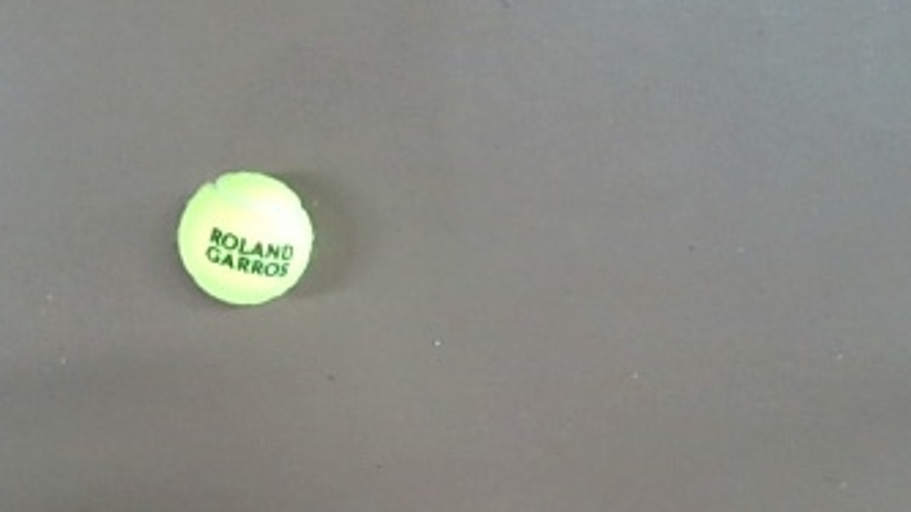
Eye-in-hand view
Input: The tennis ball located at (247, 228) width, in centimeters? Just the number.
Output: 6.6
